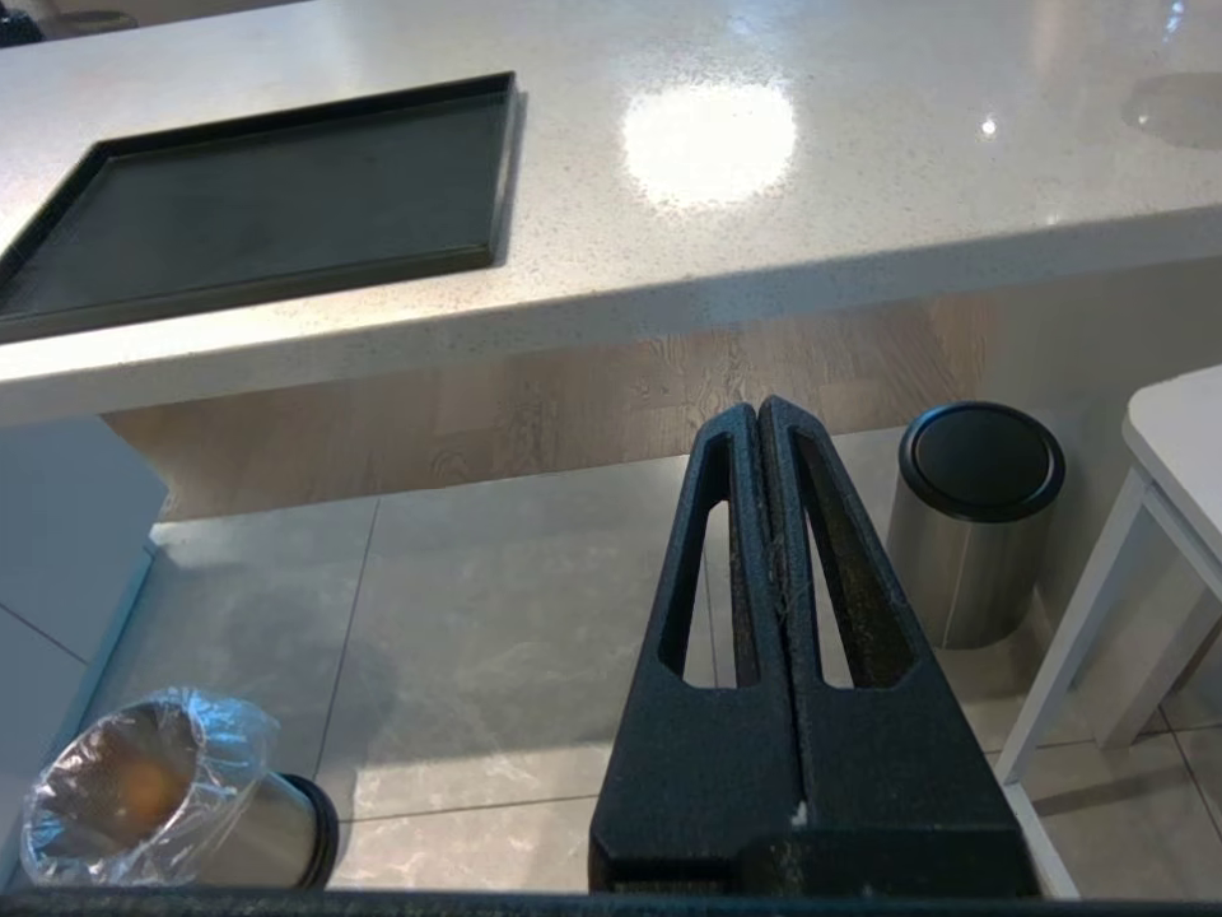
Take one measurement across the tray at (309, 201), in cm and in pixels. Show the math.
Actual span ≈ 36.9 cm
Edge pixels: (4, 252), (515, 167)
Span in the image = √((515 − 4)² + (252 − 167)²) = 518 px
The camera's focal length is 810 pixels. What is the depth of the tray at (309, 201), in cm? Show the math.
Depth = focal length × actual span / span in the image = 810 × 36.9 / 518 = 57.7 cm
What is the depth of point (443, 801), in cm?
113.2
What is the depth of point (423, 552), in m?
1.411
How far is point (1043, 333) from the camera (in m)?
1.062
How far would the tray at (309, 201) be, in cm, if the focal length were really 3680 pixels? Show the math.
Depth = focal length × actual span / span in the image = 3680 × 36.9 / 518 = 262.1 cm
